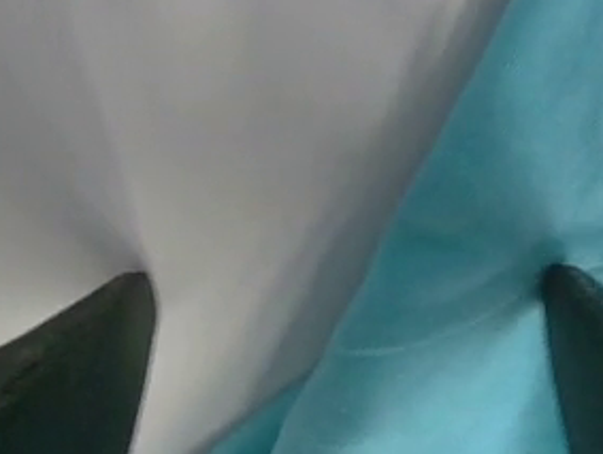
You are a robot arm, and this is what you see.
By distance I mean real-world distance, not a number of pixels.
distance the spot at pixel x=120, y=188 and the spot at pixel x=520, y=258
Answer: 6.9 cm.
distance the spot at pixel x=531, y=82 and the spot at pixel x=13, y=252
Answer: 9.0 cm.
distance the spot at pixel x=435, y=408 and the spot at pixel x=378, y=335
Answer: 2.1 cm.
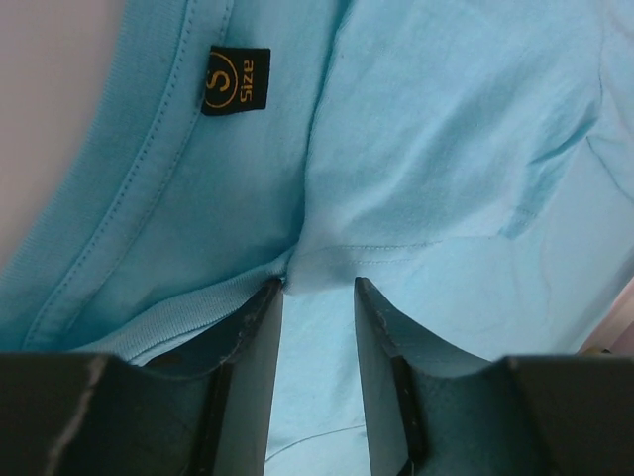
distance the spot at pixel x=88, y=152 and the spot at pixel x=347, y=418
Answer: 21.1 cm.
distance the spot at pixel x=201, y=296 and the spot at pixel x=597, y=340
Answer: 70.1 cm.
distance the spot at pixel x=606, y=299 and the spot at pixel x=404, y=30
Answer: 52.3 cm.
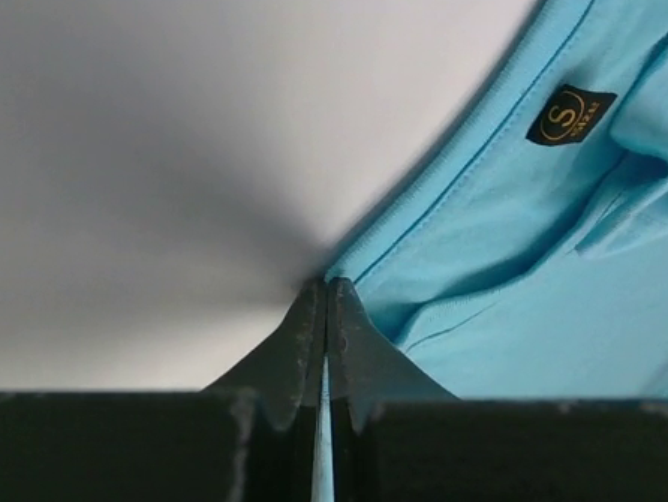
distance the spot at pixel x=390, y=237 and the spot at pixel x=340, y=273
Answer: 1.6 cm.
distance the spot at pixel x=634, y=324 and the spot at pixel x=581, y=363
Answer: 3.7 cm.
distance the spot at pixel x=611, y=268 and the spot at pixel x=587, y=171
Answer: 7.9 cm.
